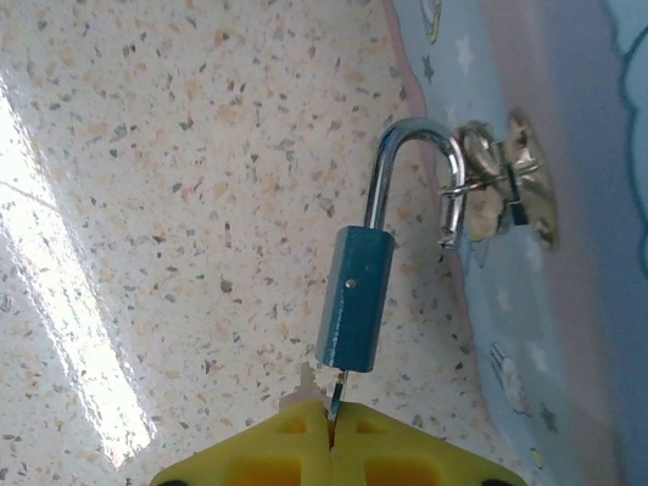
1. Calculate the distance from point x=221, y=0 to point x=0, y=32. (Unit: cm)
about 5.8 centimeters
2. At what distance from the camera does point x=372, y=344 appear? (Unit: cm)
about 8.1 centimeters
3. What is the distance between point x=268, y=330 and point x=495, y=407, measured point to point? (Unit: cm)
about 7.0 centimeters
